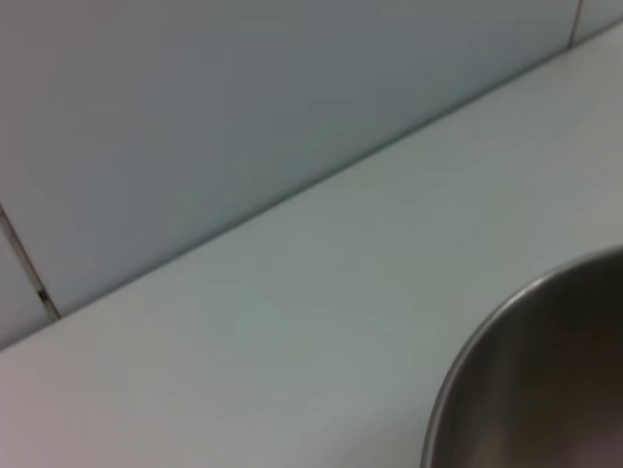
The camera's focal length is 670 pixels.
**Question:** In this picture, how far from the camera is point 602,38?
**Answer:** The camera is 515 millimetres from point 602,38.

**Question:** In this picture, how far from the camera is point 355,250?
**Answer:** The camera is 375 millimetres from point 355,250.

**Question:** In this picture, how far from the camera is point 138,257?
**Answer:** The camera is 360 millimetres from point 138,257.

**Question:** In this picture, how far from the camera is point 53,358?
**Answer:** The camera is 334 millimetres from point 53,358.

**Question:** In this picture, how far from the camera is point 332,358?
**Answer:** The camera is 325 millimetres from point 332,358.

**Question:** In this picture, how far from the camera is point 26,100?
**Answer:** The camera is 274 millimetres from point 26,100.

